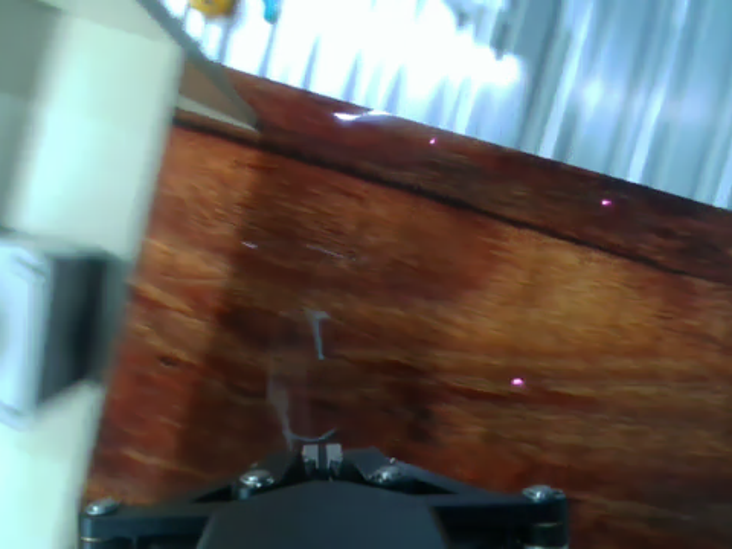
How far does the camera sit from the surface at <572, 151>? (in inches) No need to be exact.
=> roughly 24 inches
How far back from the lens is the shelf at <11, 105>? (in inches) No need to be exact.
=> roughly 14 inches
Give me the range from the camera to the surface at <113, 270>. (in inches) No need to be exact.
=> roughly 14 inches
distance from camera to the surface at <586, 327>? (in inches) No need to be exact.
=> roughly 24 inches
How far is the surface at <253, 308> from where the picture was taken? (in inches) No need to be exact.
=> roughly 24 inches
